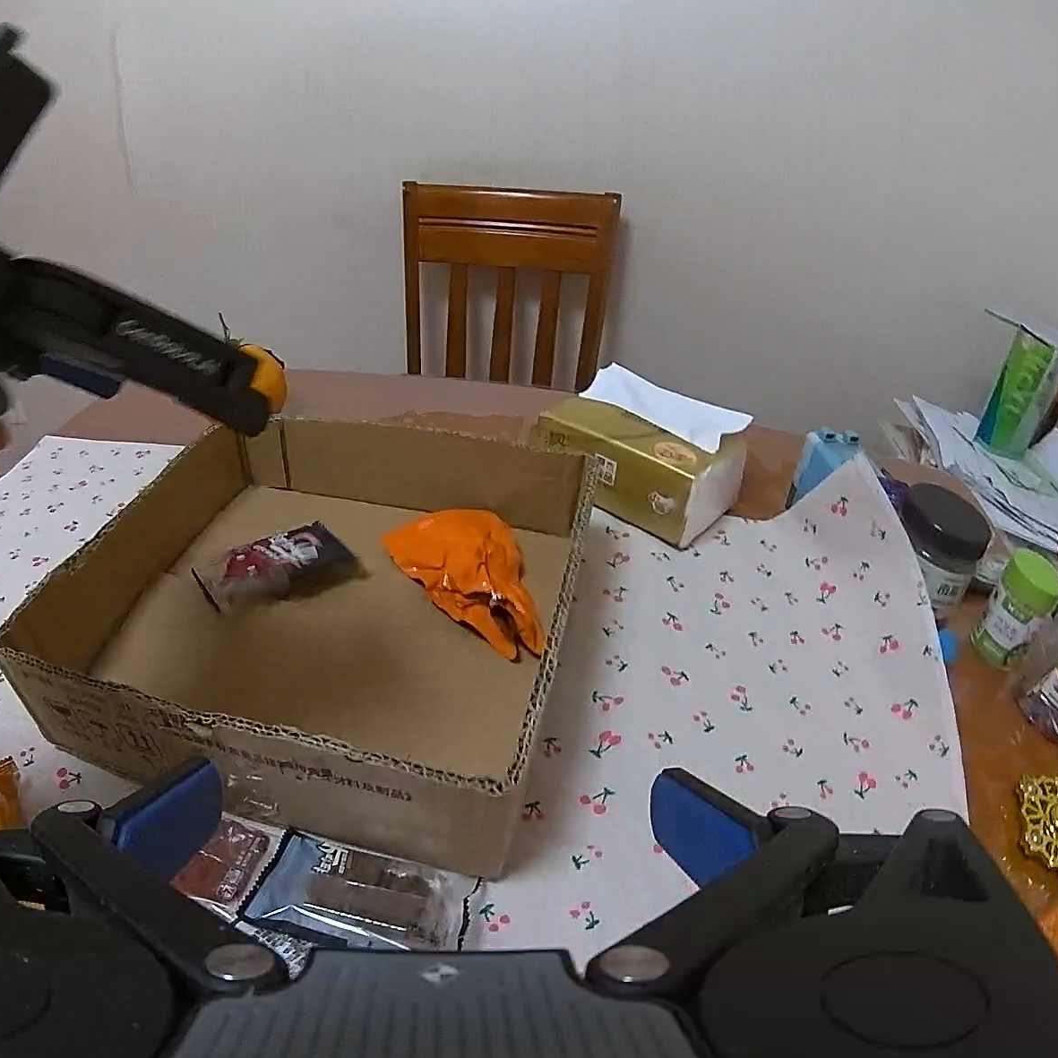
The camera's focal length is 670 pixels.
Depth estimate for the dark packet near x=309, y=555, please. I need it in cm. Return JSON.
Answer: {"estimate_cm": 38.3}
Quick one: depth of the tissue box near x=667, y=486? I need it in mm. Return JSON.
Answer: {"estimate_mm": 418}
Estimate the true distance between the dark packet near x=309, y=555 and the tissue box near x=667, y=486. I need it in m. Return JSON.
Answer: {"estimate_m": 0.234}
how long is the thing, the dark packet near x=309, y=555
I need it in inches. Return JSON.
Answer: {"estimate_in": 3.6}
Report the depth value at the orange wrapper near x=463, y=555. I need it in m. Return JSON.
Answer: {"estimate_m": 0.377}
